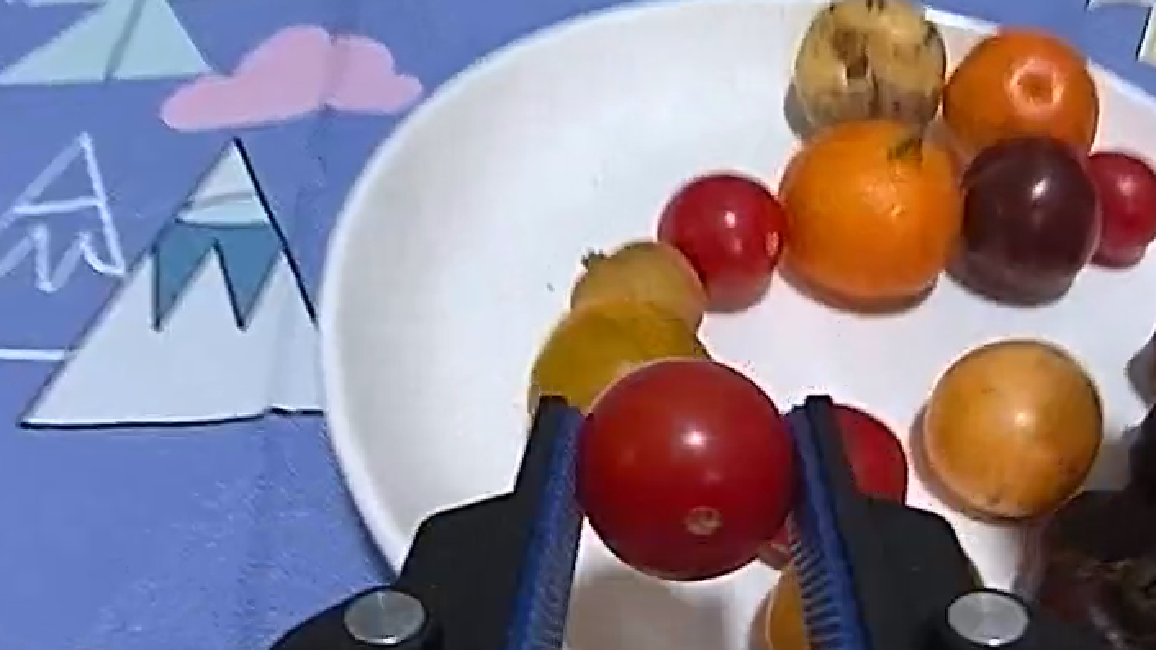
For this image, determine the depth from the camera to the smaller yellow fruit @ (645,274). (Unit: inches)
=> The camera is 9 in from the smaller yellow fruit @ (645,274).
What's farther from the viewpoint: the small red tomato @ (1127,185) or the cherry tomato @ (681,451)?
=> The more distant is the small red tomato.
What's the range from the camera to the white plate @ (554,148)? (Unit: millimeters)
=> 271 mm from the camera.
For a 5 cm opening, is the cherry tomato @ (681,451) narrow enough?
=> Yes
